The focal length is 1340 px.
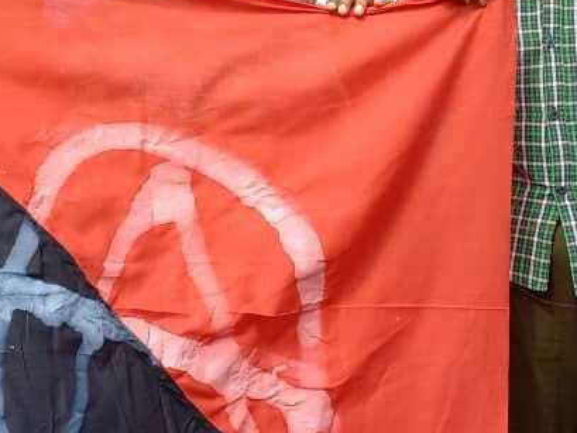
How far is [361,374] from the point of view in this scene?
269cm

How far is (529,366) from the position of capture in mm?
2770

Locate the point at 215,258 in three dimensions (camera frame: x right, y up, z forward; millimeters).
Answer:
(-144, -83, 2632)

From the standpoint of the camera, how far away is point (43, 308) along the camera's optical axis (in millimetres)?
2447

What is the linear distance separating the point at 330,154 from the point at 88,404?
71cm

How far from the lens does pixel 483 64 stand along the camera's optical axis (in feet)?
8.95

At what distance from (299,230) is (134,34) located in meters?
0.51

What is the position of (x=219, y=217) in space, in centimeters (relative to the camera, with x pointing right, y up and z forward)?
(-14, 0, 265)

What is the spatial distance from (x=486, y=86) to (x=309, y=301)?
1.82ft

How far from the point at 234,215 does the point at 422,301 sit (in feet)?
1.34

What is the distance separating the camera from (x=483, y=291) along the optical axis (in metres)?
2.70

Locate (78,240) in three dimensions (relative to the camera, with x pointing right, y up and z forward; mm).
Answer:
(-400, -47, 2536)

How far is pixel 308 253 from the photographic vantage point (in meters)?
2.68

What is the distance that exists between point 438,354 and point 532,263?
260 mm

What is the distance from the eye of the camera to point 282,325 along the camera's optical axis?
266cm

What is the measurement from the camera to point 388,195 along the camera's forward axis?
107 inches

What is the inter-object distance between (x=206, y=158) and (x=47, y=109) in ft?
1.10

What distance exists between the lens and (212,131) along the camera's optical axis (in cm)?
267
